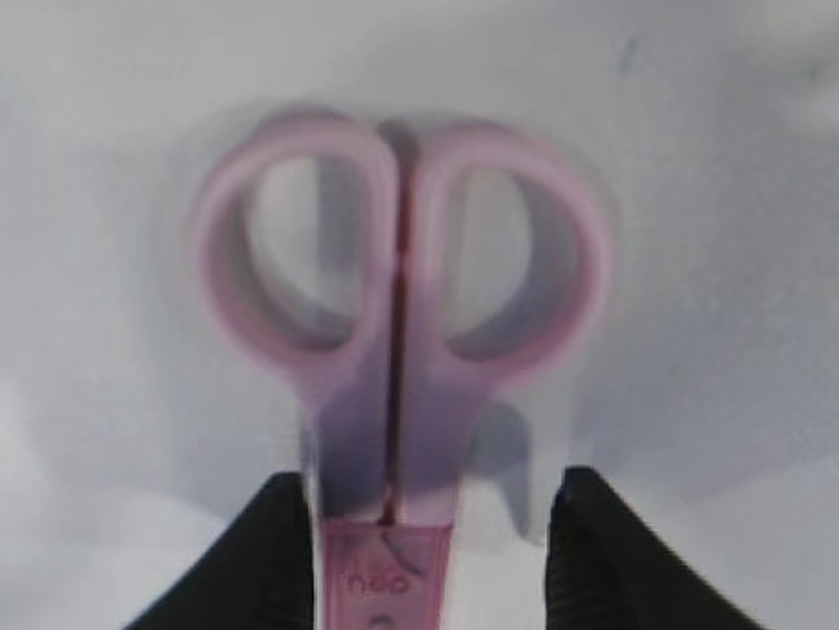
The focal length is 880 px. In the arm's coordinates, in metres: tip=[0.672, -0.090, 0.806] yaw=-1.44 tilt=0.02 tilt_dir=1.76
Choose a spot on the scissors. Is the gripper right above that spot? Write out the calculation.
Scissors: at (395, 329)
Spot straight below the gripper: (425, 489)
Error right in the image ≈ -0.004 m
Error up in the image ≈ 0.023 m
Image right, in the arm's axes = (cos(yaw), sin(yaw)) = (cos(-1.44), sin(-1.44)) = (0.130, -0.991)
Image up, in the arm's axes = (-sin(yaw), cos(yaw)) = (0.991, 0.130)
Move = error right · image right + error up · image up = -0.004 · (0.130, -0.991) + 0.023 · (0.991, 0.130) = (0.022, 0.007) m
New position = tip + move = (0.672, -0.090) + (0.022, 0.007) = (0.694, -0.083) m
Length of the move = √(0.022² + 0.007²) = 0.023 m
Lined up (within 0.02 m)? 0.023 ≥ 0.02, so no
